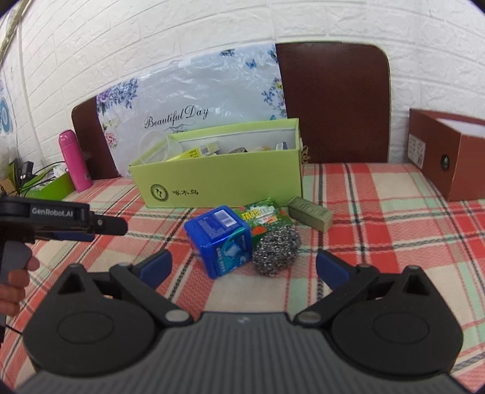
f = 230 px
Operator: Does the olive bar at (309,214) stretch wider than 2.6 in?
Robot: no
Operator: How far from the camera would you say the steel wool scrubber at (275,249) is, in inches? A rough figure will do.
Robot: It's 8 in away.
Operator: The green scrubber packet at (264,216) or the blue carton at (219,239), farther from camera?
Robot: My answer is the green scrubber packet.
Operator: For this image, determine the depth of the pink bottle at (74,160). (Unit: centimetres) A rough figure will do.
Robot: About 54 cm from the camera.
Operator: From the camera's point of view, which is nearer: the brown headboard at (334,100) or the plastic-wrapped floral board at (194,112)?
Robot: Should be the brown headboard.
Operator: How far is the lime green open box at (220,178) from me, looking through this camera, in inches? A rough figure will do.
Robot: It's roughly 13 in from the lens.
